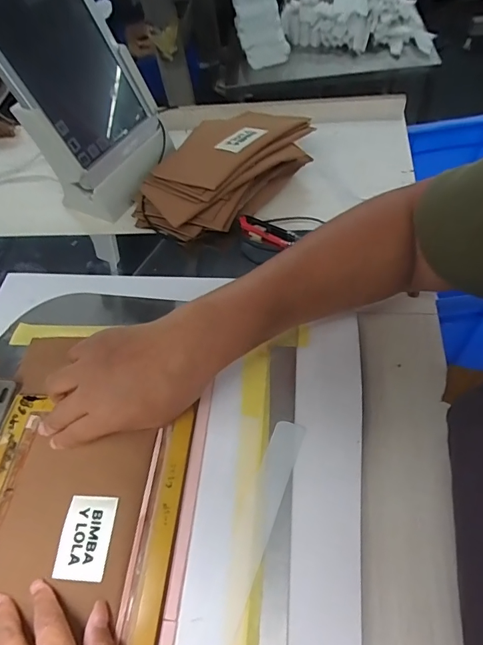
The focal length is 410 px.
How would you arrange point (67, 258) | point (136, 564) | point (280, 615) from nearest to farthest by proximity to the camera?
point (280, 615) → point (136, 564) → point (67, 258)

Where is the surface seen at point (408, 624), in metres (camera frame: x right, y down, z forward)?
(0.115, 0.208, 0.262)

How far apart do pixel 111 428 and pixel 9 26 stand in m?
0.419

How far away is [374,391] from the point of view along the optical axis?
1.189 ft

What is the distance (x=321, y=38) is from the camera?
1511 millimetres

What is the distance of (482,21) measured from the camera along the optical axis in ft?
7.308

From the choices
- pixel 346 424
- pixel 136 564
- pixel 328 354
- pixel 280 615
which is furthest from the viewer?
pixel 328 354

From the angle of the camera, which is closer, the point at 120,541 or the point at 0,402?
the point at 120,541

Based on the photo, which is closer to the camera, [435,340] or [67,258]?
[435,340]

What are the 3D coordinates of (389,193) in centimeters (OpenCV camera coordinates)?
(12.9, -11.0, 36.6)

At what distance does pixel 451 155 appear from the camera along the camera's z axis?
688 millimetres

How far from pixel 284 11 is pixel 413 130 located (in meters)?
1.171

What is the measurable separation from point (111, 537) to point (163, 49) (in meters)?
1.944

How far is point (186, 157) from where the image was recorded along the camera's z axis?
1.761 ft

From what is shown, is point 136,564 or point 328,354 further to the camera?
point 328,354

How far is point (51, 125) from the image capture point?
18.90 inches

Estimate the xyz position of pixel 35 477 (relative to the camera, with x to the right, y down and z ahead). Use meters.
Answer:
(-0.169, 0.129, 0.334)

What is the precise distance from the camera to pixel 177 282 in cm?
44.1

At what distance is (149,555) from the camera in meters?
0.287

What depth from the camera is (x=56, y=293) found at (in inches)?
18.15

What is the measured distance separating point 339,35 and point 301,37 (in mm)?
155

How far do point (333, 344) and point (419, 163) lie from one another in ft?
1.514

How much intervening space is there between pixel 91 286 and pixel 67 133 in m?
0.184
